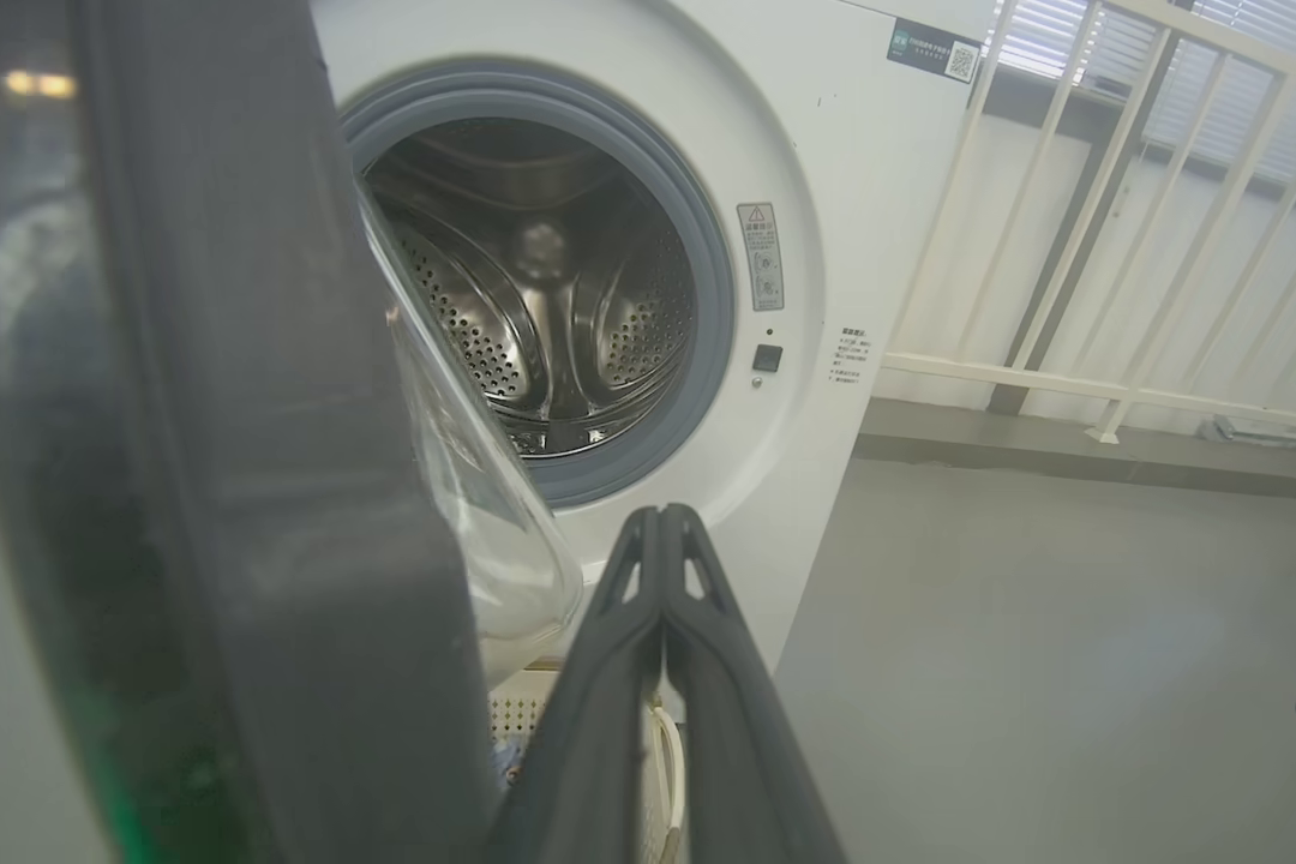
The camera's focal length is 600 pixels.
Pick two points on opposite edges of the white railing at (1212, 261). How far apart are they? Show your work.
Physical size: about 82.4 cm
Edge pixels: (1164, 407), (1282, 53)
Size in the image = sqrt((1282 - 1164)^2 + (407 - 53)^2) = 373 px
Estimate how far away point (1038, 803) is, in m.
0.66
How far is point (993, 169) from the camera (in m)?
1.30
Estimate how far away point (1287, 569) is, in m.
1.23
